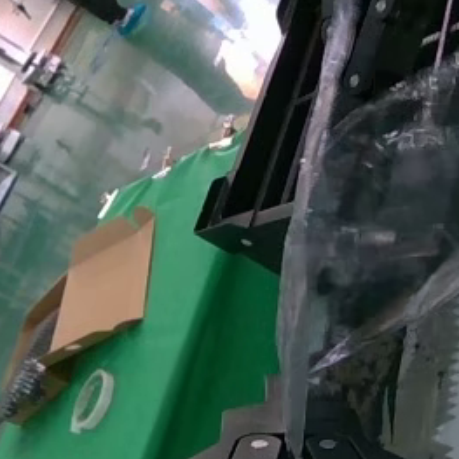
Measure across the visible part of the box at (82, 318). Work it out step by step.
True span: about 43.9 cm
Opposite edges: (12, 421), (154, 215)
Span in pixels = sqrt((154 - 12)^2 + (421 - 215)^2) = 250 px
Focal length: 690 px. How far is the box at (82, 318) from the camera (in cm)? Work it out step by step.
Depth = focal length * true span / span in pixels = 690 * 43.9 / 250 = 121.2 cm
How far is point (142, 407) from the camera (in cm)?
91.4
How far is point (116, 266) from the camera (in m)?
1.200
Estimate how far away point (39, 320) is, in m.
1.329
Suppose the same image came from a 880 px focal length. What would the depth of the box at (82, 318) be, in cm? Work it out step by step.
Depth = focal length * true span / span in pixels = 880 * 43.9 / 250 = 154.5 cm
